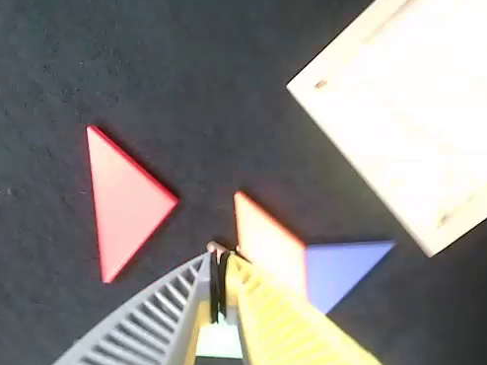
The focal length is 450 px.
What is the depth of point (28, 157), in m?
0.269
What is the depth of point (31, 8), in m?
0.253
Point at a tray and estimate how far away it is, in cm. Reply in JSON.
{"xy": [436, 105], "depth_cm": 22.9}
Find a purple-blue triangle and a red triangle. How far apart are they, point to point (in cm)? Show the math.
Purple-blue triangle: at (342, 267), depth ≈ 24.6 cm
Red triangle: at (126, 203), depth ≈ 26.2 cm
Gap across the image ≈ 12.7 cm
Depth gap = 26.2 - 24.6 = 1.6 cm
Total distance = √(gap across the image² + depth gap²) = √(12.7² + 1.6²) = 12.8 cm
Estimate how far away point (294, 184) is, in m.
0.248
